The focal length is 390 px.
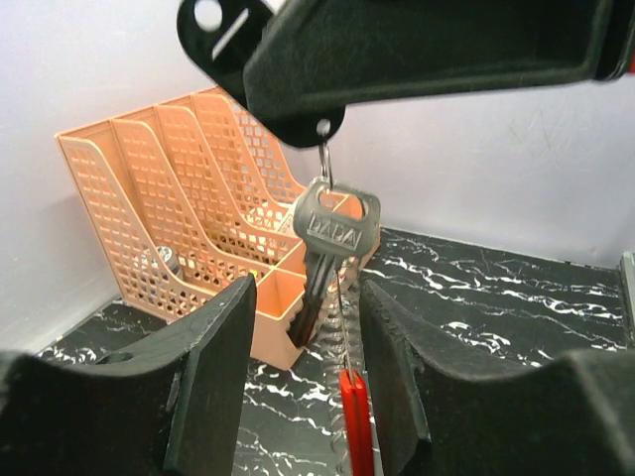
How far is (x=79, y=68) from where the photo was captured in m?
0.554

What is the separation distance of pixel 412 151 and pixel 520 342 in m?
0.379

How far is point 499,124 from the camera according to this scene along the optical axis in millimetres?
625

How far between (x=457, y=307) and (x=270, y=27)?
1.778ft

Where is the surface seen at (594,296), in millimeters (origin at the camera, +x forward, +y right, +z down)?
(562, 416, 81)

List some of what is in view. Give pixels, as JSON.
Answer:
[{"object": "silvery keys", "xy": [332, 237]}]

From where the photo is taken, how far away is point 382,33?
0.089 m

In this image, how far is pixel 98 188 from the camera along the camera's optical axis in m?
0.503

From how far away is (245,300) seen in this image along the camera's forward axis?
128 millimetres

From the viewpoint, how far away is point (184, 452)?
7.1cm

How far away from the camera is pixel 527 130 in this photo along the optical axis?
61.0 cm

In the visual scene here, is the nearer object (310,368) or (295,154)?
(310,368)

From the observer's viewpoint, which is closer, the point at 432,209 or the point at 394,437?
the point at 394,437

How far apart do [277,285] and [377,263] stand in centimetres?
20.9

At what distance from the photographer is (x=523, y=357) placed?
478 mm

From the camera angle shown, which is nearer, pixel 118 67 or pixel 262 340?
pixel 262 340

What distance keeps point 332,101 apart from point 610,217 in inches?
27.60

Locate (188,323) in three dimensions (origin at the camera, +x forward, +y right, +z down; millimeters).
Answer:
(98, -31, 21)
